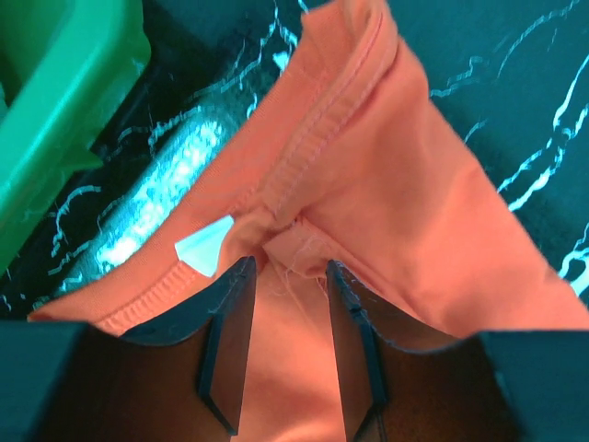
how far r the fingers from the green bin at (75, 55) Answer: ~10.1 centimeters.
Sideways adjustment for the orange cloth at (346, 169)? Answer: Right by 2.1 centimeters.
Distance from the jaw tips to the orange cloth at (346, 169) along the approach axis? Answer: ~2.2 centimeters.
